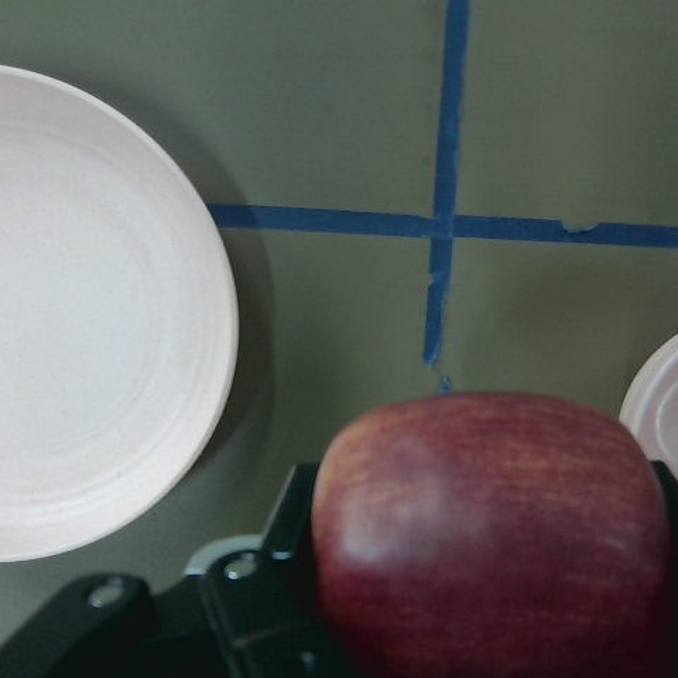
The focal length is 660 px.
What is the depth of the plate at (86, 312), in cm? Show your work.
Actual span ≈ 17.4 cm
Opposite edges: (102, 102), (102, 537)
Apparent span = 537 - 102 = 435 px
Distance from the camera = focal length × actual span / apparent span = 660 × 17.4 / 435 = 26.4 cm
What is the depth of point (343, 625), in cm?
11.6
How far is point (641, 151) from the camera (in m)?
0.29
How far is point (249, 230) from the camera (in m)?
0.28
